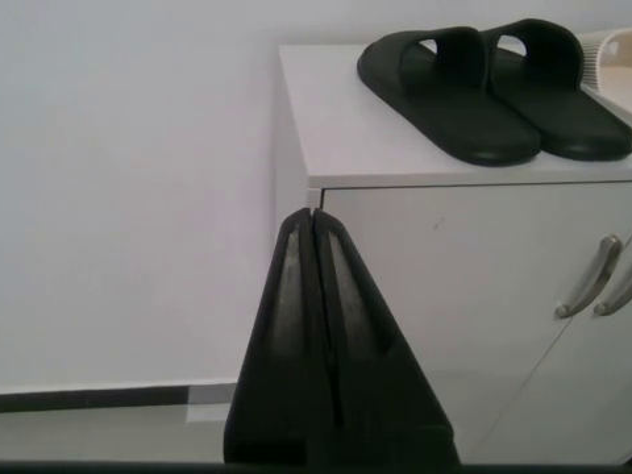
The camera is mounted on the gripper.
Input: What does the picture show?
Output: A closed black gripper points toward a white cabinet with a pair of dark slippers on top, next to a plain white wall.
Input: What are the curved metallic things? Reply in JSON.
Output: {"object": "cabinet door handles"}
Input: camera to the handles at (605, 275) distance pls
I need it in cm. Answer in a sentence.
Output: The estimated depth of the handles at (605, 275) from the camera is 33.2 cm.
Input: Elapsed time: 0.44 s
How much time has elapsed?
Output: 0.44 s
